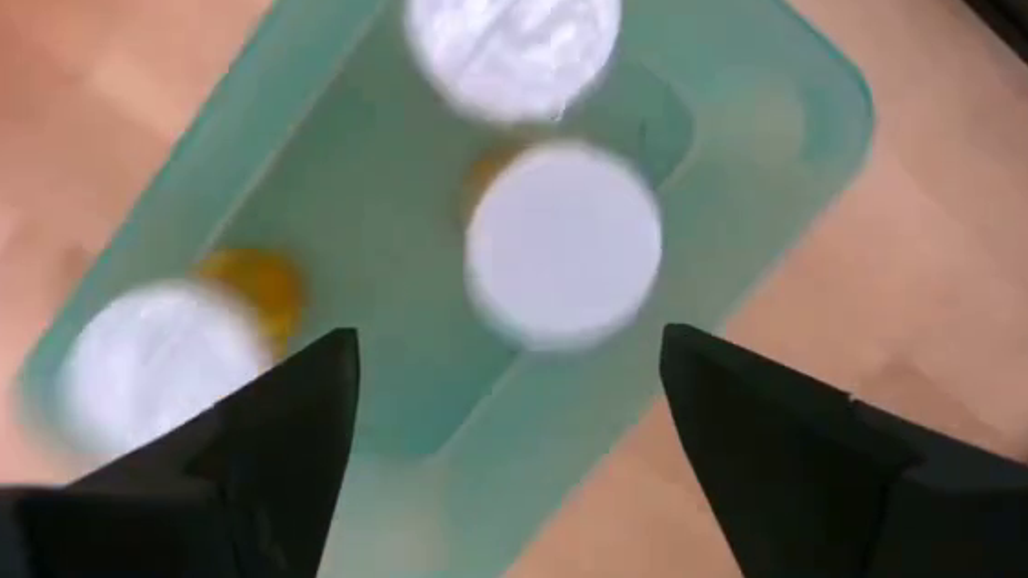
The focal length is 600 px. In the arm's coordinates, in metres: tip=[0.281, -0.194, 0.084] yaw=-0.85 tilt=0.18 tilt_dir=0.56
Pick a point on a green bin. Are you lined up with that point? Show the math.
Green bin: pixel (425, 256)
Where the gripper would land: (502, 309)
Offset right in the picture: about -0.020 m
Offset up in the picture: about 0.000 m
Picture right, in the arm's axes = (cos(yaw), sin(yaw)) = (cos(-0.85), sin(-0.85)) = (0.660, -0.751)
Picture up, in the arm's axes = (-sin(yaw), cos(yaw)) = (0.751, 0.660)
Move = offset right * picture right + offset up * picture up = -0.020 * (0.660, -0.751) + 0.000 * (0.751, 0.660) = (-0.013, 0.015) m
New position = tip + move = (0.281, -0.194) + (-0.013, 0.015) = (0.268, -0.179) m
Length of the move = sqrt((-0.013)^2 + 0.015^2) = 0.01985 m
Lined up (within 0.02 m)? 0.01985 < 0.02, so yes
